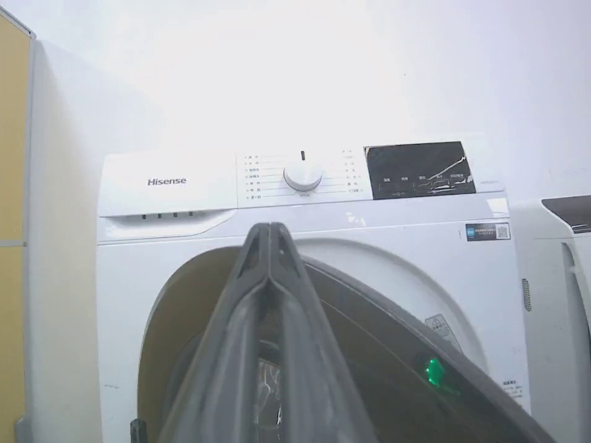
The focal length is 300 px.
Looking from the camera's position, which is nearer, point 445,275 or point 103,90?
point 445,275

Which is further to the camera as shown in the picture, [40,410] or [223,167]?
[40,410]

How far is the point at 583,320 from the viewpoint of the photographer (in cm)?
64.2

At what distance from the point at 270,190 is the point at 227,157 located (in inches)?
3.20

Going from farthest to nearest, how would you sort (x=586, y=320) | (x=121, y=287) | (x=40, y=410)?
(x=40, y=410) > (x=586, y=320) > (x=121, y=287)

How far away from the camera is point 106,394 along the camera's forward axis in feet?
1.26

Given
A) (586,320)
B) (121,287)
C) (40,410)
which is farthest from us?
(40,410)

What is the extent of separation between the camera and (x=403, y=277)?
0.45 meters

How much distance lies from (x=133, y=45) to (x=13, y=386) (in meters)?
1.09

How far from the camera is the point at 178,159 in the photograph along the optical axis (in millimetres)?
431

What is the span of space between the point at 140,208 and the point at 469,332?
50.9 centimetres

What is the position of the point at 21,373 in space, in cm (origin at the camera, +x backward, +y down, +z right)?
(-84.1, 46.9, -83.7)

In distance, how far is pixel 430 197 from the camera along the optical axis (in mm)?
448

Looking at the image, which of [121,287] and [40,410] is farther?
[40,410]

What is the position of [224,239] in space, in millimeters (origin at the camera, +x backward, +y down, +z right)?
(-424, 26, -102)

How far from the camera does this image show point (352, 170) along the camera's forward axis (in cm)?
44.6

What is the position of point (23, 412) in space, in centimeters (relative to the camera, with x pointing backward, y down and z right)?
(-83.2, 58.7, -82.7)

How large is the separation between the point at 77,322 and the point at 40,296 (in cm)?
14.0

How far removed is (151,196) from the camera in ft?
1.40

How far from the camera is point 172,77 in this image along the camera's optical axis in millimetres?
874

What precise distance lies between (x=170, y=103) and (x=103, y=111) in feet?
0.69

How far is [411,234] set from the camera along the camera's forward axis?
1.451ft

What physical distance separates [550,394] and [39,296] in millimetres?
1401
